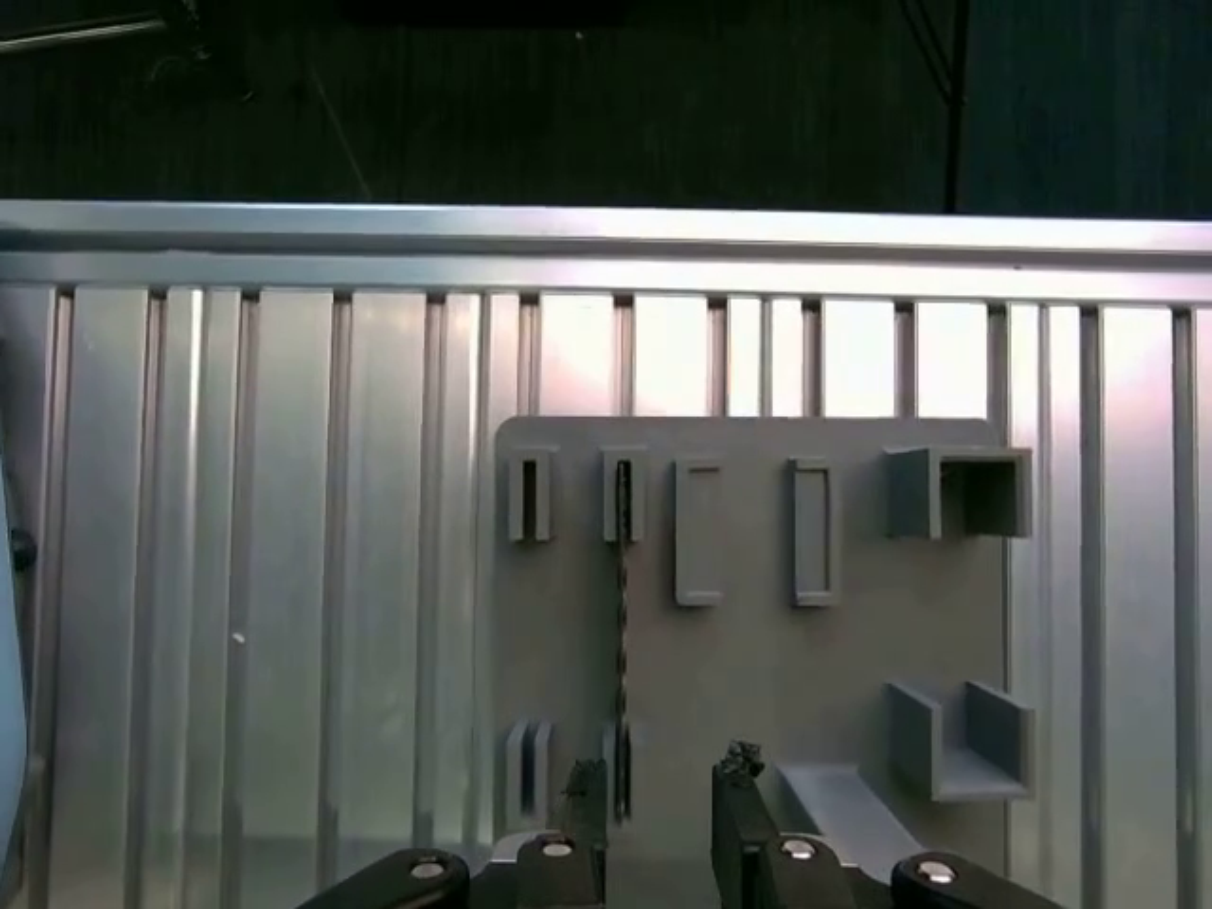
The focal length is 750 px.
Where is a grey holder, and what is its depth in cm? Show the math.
Location: (978, 756)
Edge pixels: (889, 744), (1033, 740)
Span in pixels = √((1033 − 889)² + (744 − 740)²) = 144 px
True span ≈ 5.1 cm
Distance = focal length × true span / span in pixels = 750 × 5.1 / 144 = 26.6 cm
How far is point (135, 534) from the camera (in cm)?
30.8
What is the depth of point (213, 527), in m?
0.309
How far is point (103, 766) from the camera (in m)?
0.307
